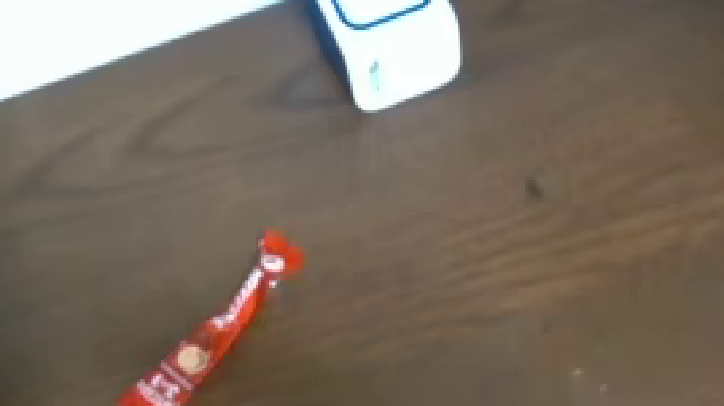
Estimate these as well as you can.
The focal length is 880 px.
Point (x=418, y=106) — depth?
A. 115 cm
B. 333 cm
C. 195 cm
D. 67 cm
D
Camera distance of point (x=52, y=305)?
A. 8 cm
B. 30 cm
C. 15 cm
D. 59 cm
D
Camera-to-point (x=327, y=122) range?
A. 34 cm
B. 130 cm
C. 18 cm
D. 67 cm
D
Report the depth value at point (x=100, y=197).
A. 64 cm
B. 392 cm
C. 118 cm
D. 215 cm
A
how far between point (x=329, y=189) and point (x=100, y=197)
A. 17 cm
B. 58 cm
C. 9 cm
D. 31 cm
A
